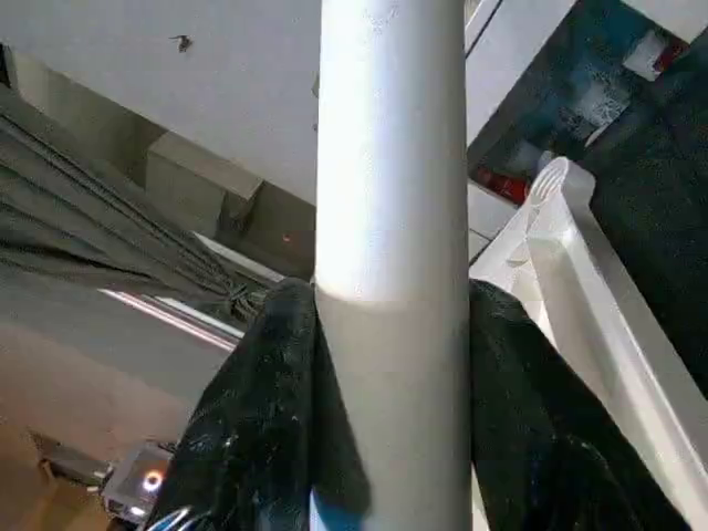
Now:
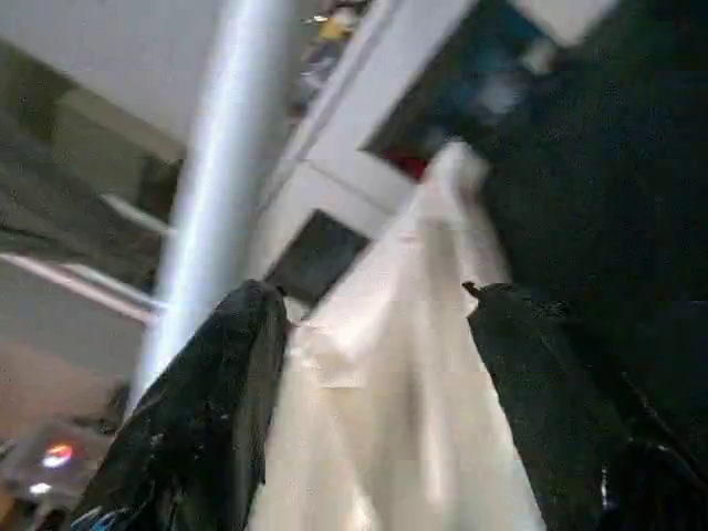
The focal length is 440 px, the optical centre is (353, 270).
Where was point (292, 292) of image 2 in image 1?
hidden
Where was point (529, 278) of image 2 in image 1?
[673, 299]
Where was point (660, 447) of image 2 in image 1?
on the gripper
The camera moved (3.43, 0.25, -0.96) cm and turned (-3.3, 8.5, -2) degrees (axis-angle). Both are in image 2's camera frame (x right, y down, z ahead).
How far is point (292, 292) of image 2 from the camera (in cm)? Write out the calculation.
Same point in image 1: hidden, so can't triangulate
Estimated depth ≈ 86.4 cm
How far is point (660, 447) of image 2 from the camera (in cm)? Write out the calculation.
Same point in image 1: it moves with the camera, so can't triangulate
Estimated depth ≈ 5.8 cm
